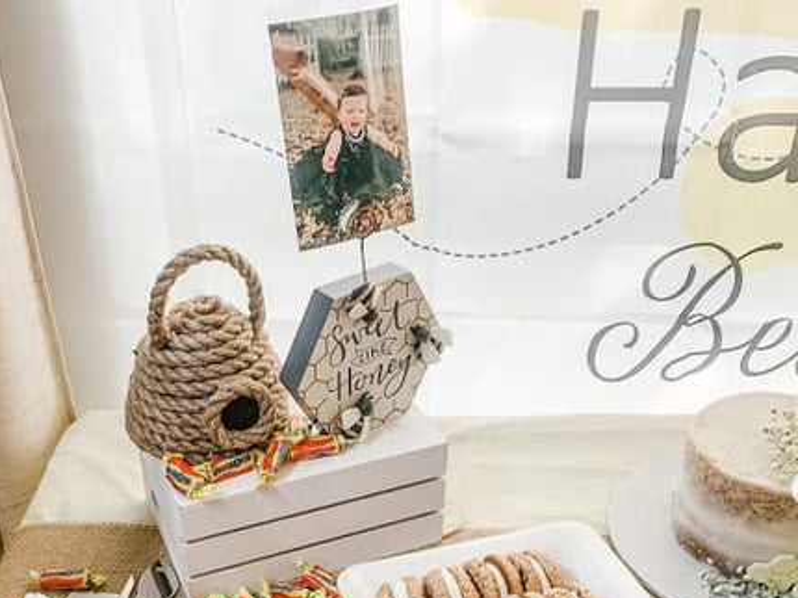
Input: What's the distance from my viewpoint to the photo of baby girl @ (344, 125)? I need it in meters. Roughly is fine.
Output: 1.04m
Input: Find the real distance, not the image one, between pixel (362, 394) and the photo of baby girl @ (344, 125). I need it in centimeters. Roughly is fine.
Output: 19cm
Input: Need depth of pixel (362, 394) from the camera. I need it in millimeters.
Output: 1112mm
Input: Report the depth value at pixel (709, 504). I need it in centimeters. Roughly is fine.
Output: 110cm
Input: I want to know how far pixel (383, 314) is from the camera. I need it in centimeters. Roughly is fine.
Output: 110cm
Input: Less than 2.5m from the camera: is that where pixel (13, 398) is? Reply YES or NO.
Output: YES
